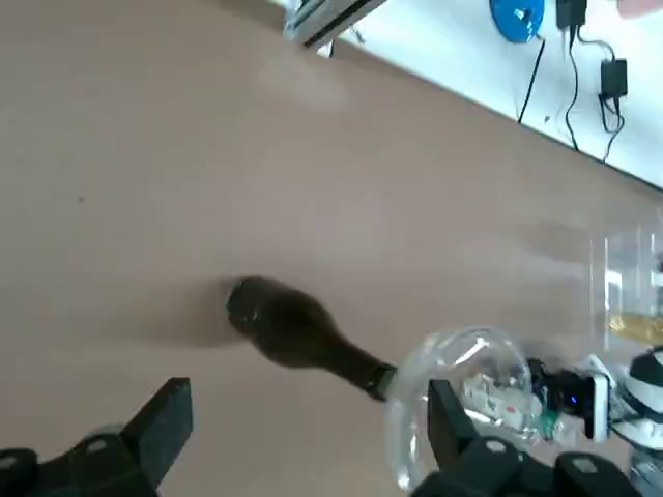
From this vantage point, how far off is the dark bottle? A rough figure will do. Reply in plain English.
It's roughly 0.40 m from the lens.

The dark bottle, left or right of the fingertips, and how much? A rough figure will do. Reply in plain English.
Close to 0.04 m to the left.

